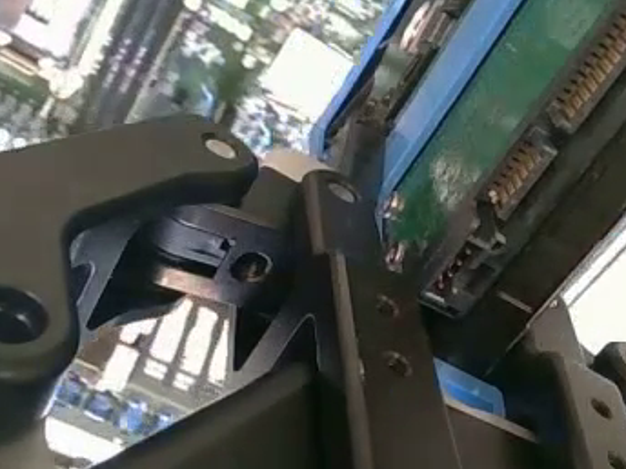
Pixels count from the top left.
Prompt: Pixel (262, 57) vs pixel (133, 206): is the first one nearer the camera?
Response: no

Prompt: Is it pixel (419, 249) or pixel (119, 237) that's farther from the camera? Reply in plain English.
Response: It's pixel (419, 249).

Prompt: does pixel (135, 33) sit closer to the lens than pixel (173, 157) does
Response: no

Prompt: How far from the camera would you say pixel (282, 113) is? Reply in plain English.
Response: About 48.1 centimetres.

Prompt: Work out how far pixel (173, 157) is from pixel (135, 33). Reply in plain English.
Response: It comes to 39.0 centimetres.

